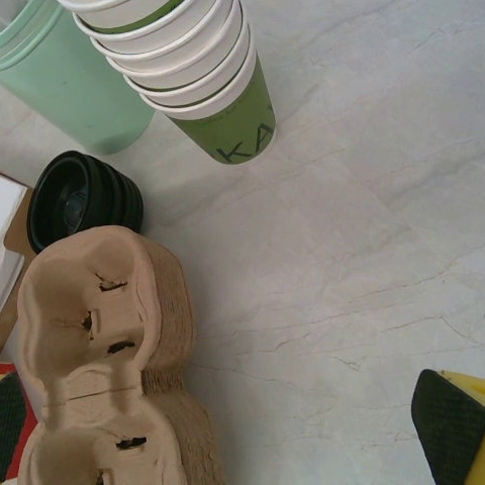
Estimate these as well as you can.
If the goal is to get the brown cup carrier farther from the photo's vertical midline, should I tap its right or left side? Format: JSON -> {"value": "right"}
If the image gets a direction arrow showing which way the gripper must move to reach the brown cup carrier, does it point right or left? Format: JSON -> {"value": "left"}
